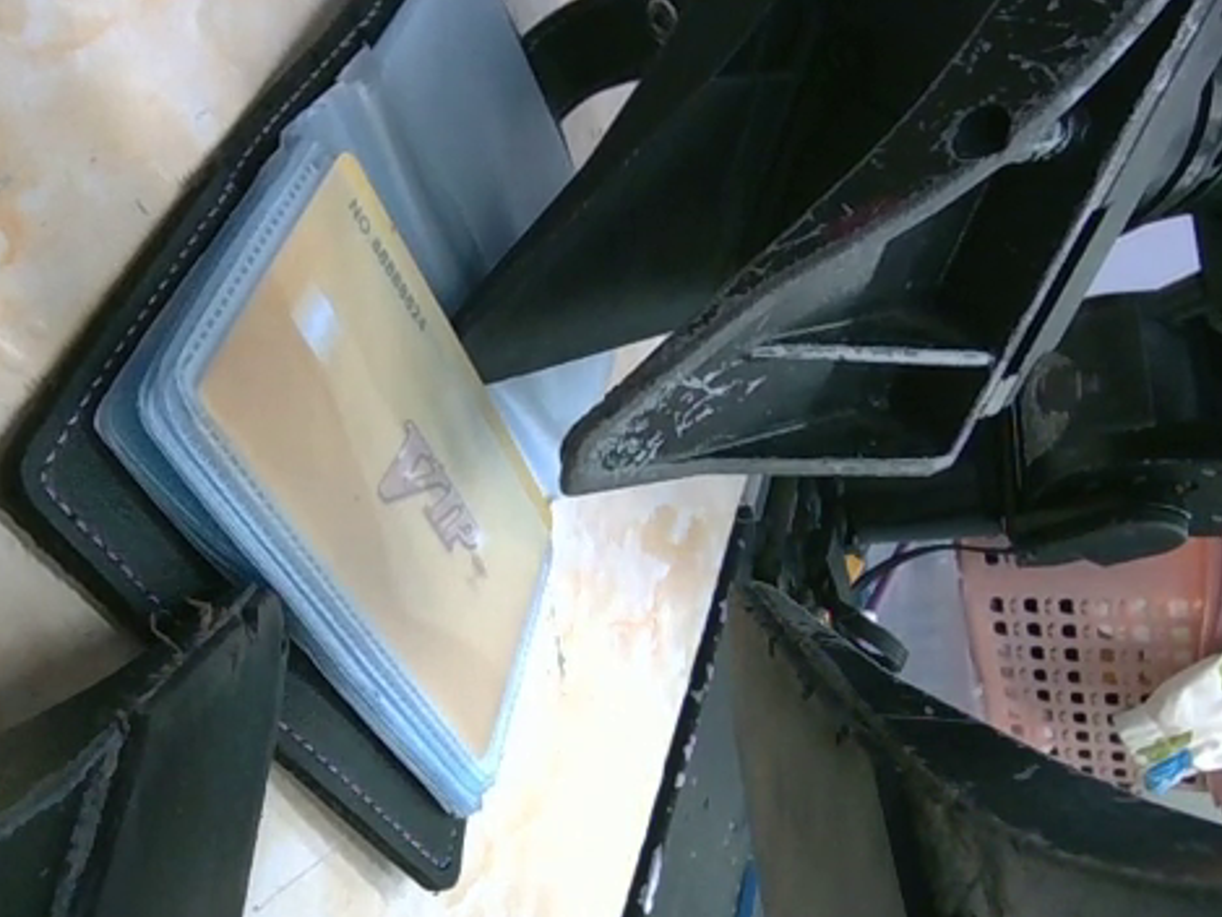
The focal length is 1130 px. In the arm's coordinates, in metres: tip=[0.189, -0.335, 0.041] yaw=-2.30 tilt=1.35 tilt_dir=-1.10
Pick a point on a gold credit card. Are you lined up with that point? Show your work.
Gold credit card: pixel (337, 389)
Spot straight below the gripper: (360, 618)
Offset right in the picture ≈ -0.009 m
Offset up in the picture ≈ 0.031 m
Picture right, in the arm's axes = (cos(yaw), sin(yaw)) = (cos(-2.30), sin(-2.30)) = (-0.666, -0.746)
Picture up, in the arm's axes = (-sin(yaw), cos(yaw)) = (0.746, -0.666)
Move = offset right * picture right + offset up * picture up = -0.009 * (-0.666, -0.746) + 0.031 * (0.746, -0.666) = (0.029, -0.014) m
New position = tip + move = (0.189, -0.335) + (0.029, -0.014) = (0.218, -0.349) m
Length of the move = sqrt(0.029^2 + (-0.014)^2) = 0.032 m
Lined up (within 0.02 m)? 0.032 >= 0.02, so no
